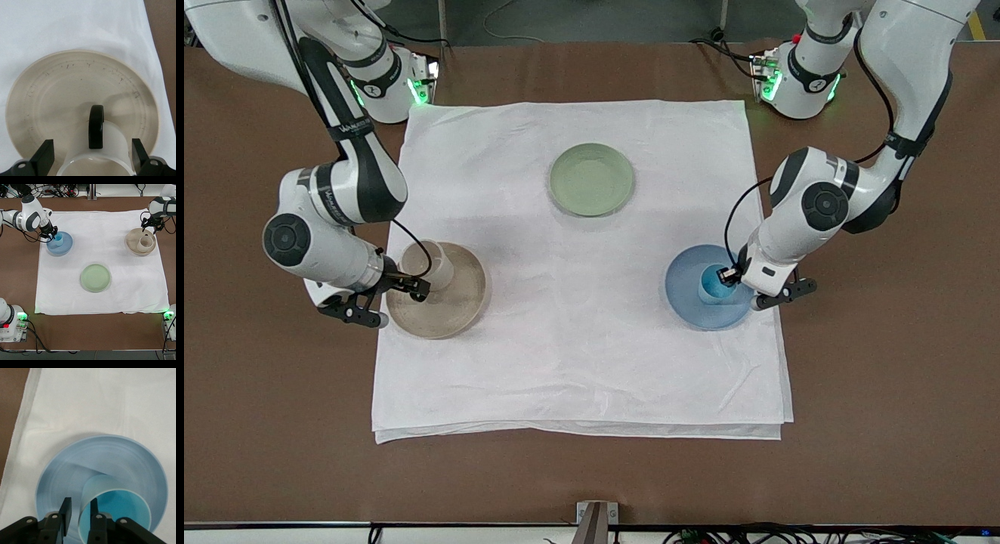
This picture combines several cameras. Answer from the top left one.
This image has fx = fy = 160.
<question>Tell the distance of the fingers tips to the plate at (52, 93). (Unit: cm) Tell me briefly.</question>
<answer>approx 11.4 centimeters</answer>
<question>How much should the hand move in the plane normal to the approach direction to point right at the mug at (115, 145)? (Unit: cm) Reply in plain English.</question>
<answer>2.6 centimeters to the right and 1.9 centimeters down in the gripper frame.</answer>
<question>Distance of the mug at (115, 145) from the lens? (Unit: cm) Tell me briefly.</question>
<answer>That's 19.9 centimeters.</answer>
